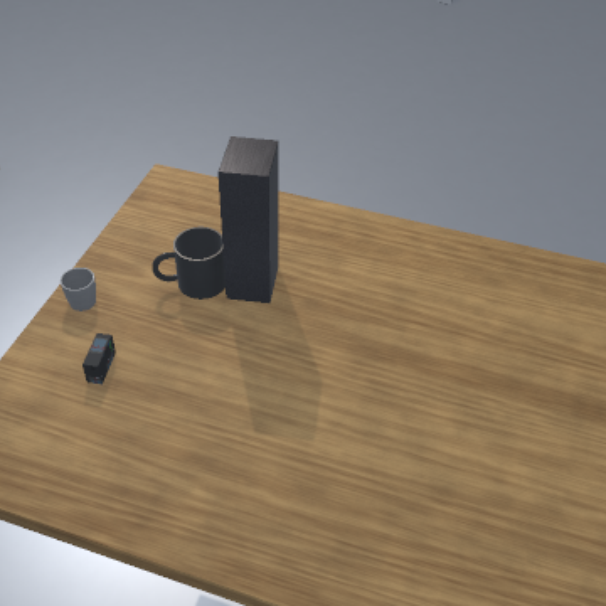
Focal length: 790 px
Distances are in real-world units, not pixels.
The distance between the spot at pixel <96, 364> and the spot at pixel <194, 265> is 21cm.
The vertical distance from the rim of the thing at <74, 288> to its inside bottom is 4cm.
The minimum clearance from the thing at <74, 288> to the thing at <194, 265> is 9cm.
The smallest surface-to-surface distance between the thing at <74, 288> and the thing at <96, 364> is 8cm.
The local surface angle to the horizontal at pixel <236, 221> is 90°.
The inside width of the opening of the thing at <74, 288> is 5cm.
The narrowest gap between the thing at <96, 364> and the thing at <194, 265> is 14cm.
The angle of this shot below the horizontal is 45°.
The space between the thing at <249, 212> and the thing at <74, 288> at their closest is 20cm.
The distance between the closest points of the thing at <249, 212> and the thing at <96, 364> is 19cm.
